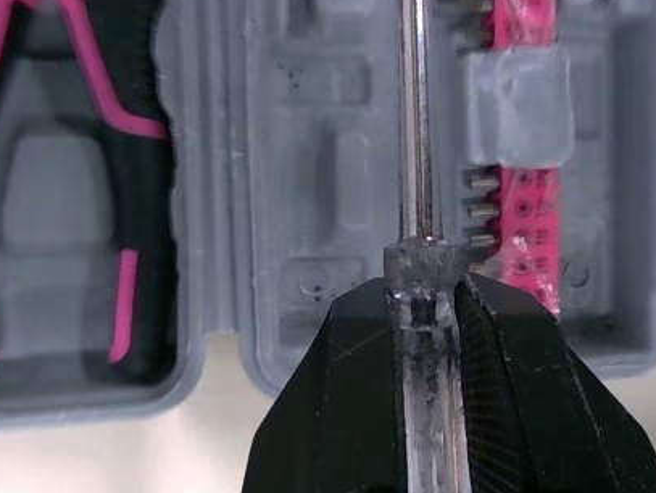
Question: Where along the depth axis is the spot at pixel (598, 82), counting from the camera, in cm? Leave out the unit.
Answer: 16.9

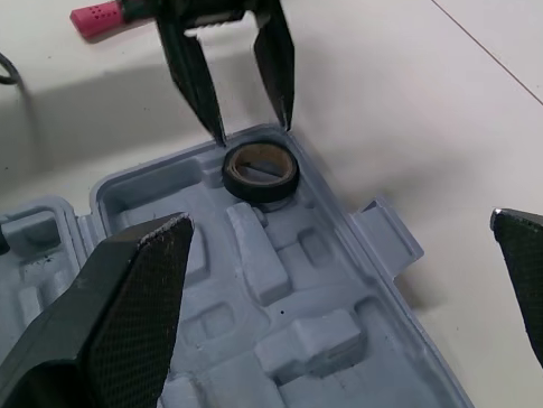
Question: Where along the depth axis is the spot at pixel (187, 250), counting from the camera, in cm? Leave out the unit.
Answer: 10.2

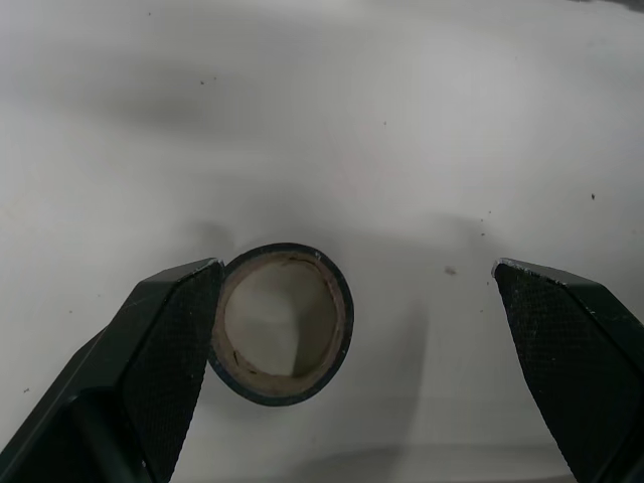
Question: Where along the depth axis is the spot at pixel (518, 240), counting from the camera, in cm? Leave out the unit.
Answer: 12.2

